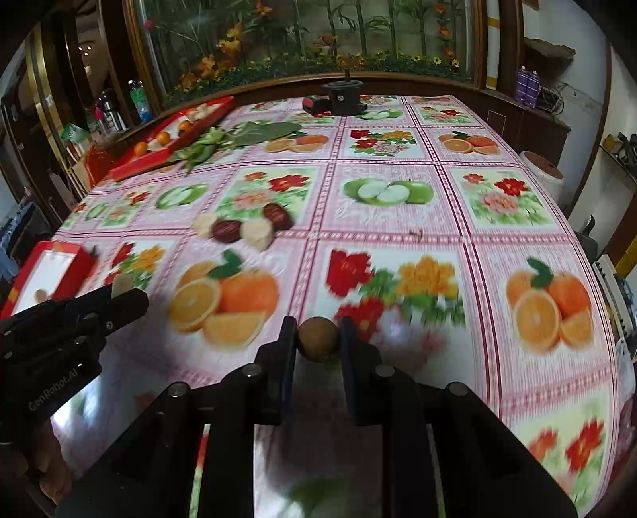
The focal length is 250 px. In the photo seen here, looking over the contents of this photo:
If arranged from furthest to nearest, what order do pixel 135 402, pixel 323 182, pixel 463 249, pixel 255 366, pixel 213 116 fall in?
pixel 213 116 > pixel 323 182 > pixel 463 249 > pixel 135 402 > pixel 255 366

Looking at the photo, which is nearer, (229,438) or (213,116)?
(229,438)

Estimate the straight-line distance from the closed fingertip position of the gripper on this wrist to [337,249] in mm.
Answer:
53

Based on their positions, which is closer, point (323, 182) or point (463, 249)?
point (463, 249)

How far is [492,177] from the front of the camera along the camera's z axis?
176 mm

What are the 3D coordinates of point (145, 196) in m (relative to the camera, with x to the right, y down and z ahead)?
(-0.219, -0.085, 0.251)

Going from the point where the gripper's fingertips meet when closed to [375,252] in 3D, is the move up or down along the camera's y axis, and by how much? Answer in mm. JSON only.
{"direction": "up", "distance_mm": 43}

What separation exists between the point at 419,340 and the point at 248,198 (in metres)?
0.172

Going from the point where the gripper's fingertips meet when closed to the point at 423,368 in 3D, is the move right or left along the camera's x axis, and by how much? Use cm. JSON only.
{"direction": "right", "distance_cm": 5.0}

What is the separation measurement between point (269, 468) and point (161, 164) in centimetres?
39.0

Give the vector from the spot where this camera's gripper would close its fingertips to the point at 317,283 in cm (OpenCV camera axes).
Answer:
(0.0, -2.5, 1.0)

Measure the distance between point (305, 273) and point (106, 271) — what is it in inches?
7.73

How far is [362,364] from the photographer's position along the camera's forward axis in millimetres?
80

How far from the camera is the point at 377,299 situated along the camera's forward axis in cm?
12.8

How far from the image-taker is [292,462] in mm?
80

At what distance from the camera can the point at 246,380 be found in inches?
2.74

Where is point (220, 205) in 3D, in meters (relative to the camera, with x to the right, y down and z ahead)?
(-0.084, -0.051, 0.202)

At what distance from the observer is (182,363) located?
11.5 centimetres

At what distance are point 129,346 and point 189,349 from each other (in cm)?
5.3

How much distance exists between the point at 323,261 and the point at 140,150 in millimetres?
459

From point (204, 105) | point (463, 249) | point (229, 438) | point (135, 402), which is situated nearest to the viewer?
point (229, 438)

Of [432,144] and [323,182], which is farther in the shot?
[432,144]

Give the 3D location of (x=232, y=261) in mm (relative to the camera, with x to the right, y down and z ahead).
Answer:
(-56, -1, 158)

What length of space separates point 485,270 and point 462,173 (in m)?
0.114

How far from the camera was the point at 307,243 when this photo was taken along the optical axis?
0.526ft

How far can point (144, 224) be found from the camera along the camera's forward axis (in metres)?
0.207

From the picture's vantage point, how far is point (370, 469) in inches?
2.90
